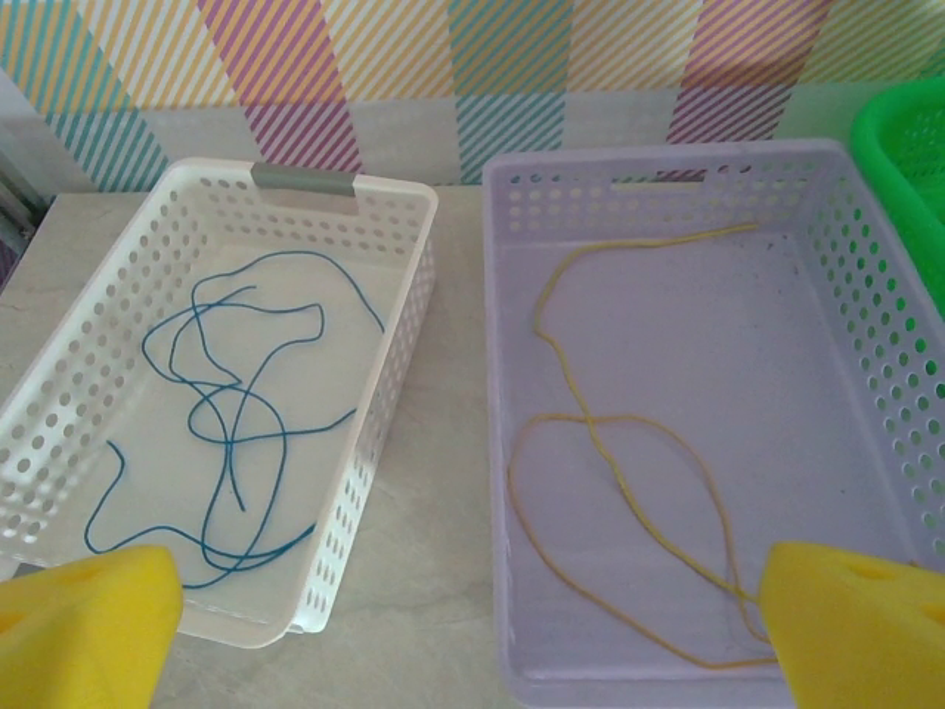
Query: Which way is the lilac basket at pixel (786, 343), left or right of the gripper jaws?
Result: Right, as far as I can tell.
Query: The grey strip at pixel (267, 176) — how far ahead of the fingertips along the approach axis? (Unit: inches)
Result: The grey strip at pixel (267, 176) is 14.5in ahead.
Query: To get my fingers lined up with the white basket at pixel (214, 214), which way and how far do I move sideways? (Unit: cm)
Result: I'd say 20.0cm left.
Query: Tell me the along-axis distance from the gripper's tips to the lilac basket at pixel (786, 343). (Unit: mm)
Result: Roughly 305mm ahead of the tips.
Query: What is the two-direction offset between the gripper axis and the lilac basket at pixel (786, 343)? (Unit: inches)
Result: Shift 9.0in right and 3.9in down.
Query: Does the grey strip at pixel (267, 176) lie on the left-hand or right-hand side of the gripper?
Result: Easy: left.
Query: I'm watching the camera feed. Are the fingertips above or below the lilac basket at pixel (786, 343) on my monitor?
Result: In the picture, the fingertips are below the lilac basket at pixel (786, 343).
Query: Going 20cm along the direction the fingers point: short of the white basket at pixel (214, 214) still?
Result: yes
